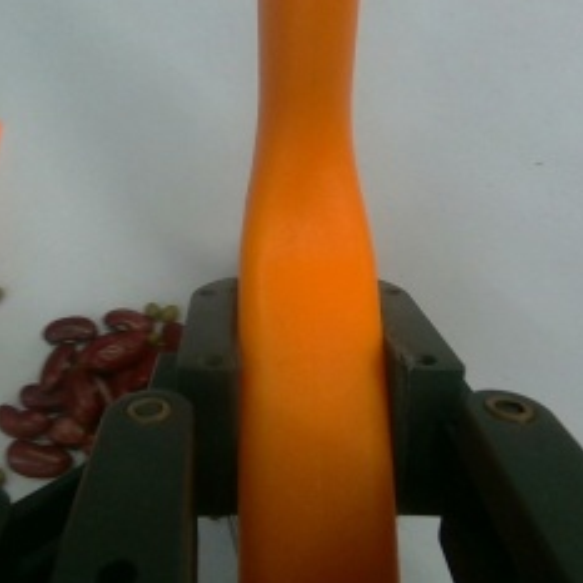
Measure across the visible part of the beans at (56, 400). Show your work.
True size ~ 5.0 cm
Edges: (6, 455), (140, 310)
Size in pixels = sqrt((140 - 6)**2 + (455 - 310)**2) = 197 px
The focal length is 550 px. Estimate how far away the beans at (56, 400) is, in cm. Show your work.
Depth = focal length * true size / size in pixels = 550 * 5.0 / 197 = 14.0 cm
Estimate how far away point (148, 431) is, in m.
0.067
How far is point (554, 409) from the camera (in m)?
0.148
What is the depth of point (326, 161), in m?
0.095
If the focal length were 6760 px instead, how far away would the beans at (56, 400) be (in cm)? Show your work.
Depth = focal length * true size / size in pixels = 6760 * 5.0 / 197 = 171.6 cm
